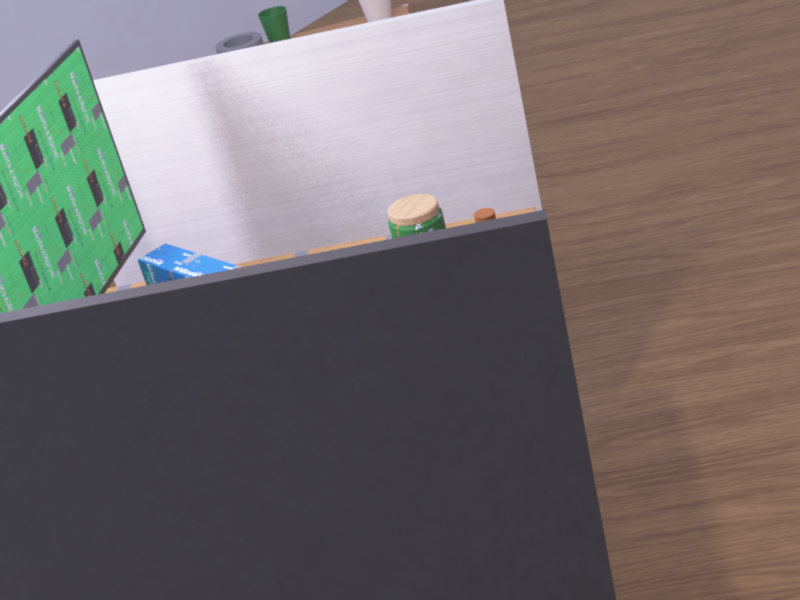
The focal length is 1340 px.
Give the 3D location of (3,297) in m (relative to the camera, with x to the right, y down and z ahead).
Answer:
(-0.526, -0.003, 1.777)

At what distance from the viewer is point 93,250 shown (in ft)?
6.68

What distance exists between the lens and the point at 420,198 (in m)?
2.06

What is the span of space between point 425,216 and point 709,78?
2.52m

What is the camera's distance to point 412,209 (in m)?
2.03

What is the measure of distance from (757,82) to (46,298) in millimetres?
2873

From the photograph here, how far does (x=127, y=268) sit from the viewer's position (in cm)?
254.5

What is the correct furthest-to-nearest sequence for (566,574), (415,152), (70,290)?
(415,152) > (70,290) > (566,574)

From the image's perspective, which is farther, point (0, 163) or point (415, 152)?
point (415, 152)

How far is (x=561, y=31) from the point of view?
16.208 ft

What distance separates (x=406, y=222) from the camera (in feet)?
6.60

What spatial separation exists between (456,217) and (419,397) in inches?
46.69

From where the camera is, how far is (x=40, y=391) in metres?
1.33

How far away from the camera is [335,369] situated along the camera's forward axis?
1.31 metres

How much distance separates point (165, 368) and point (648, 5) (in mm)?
4012

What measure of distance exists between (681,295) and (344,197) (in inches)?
42.60

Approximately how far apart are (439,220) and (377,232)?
0.48m

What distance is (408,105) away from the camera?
7.794 ft

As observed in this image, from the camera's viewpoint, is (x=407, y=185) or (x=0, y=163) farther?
(x=407, y=185)

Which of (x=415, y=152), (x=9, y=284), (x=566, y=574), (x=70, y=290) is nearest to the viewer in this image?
(x=566, y=574)

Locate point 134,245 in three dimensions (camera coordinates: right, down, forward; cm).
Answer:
(-43.1, -8.8, 217.6)

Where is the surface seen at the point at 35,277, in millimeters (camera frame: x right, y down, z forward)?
(-506, -31, 1862)

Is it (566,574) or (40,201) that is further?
(40,201)
